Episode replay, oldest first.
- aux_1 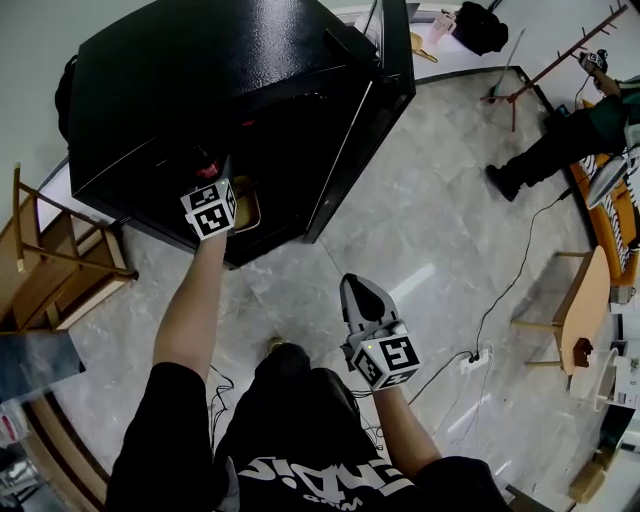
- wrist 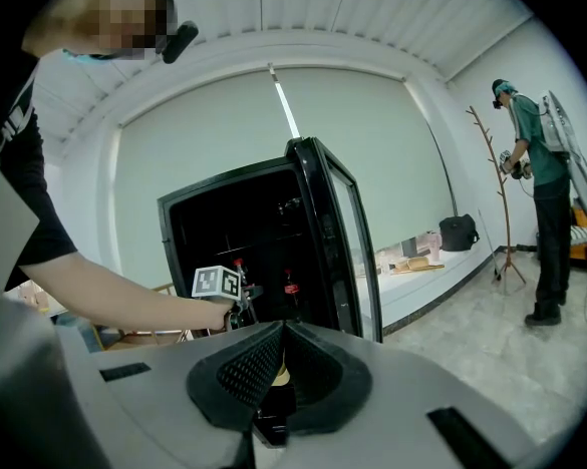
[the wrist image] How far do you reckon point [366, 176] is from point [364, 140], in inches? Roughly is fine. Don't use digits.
thirteen inches
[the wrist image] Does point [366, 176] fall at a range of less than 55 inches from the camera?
yes
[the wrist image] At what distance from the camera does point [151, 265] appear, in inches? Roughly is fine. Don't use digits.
thirty-five inches
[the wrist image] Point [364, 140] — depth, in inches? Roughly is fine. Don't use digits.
forty-four inches
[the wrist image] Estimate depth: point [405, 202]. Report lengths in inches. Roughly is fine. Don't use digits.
forty-six inches
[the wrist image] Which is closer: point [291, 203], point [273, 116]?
point [291, 203]
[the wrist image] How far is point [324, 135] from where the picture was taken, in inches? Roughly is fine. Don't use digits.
forty-three inches
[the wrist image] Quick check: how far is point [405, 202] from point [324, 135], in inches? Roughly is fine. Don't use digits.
thirty-five inches
